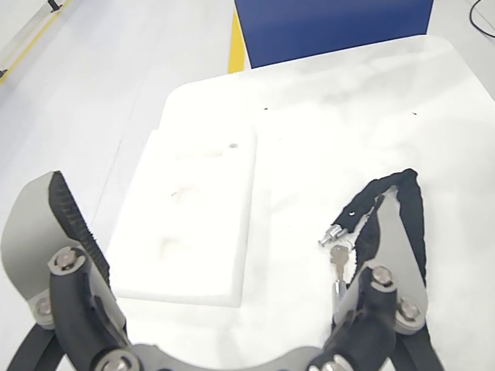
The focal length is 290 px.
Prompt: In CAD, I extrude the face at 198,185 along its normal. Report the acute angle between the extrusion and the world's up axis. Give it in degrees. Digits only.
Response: 2

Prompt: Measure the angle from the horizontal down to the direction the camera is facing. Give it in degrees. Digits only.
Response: 52

